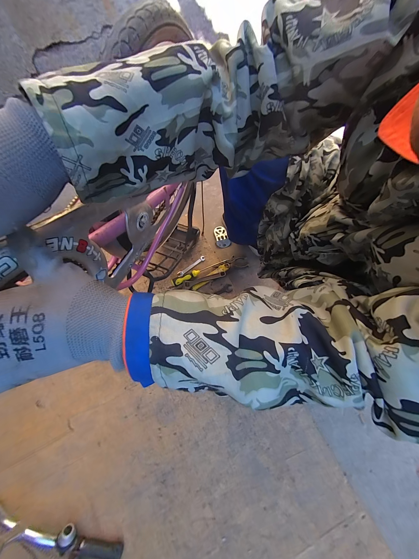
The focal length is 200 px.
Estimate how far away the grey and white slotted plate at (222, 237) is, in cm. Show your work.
Opposite edges: (216, 226), (225, 248)
Real span parallel to the image plane ≈ 10.2 cm
Span in pixels = √((225 − 216)² + (248 − 226)²) = 24 px
Distance = focal length × real span / span in pixels = 200 × 10.2 / 24 = 85.0 cm
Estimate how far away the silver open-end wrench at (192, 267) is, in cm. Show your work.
Opposite edges: (177, 276), (204, 257)
Real span parallel to the image plane ≈ 13.9 cm
Span in pixels = √((204 − 177)² + (276 − 257)²) = 33 px
Distance = focal length × real span / span in pixels = 200 × 13.9 / 33 = 84.2 cm
